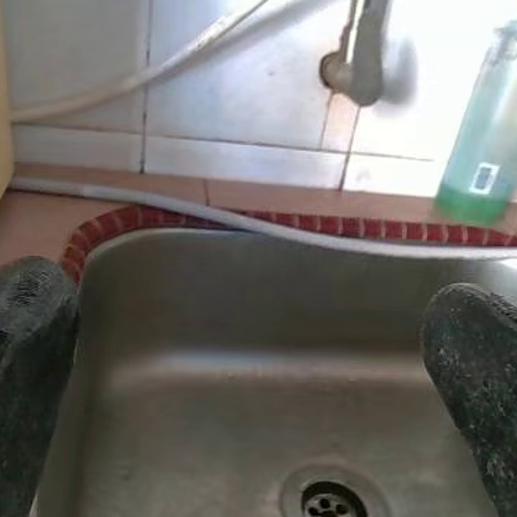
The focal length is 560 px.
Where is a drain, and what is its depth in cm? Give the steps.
Position in the image: (335, 510)
Edge pixels: (282, 510), (387, 510)
Apparent size = 387 - 282 = 105 px
Physical size ≈ 8.5 cm
Depth = focal length · physical size / apparent size = 560 · 8.5 / 105 = 45.3 cm
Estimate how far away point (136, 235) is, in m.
0.44
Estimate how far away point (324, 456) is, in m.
0.47
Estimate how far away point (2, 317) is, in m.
0.08
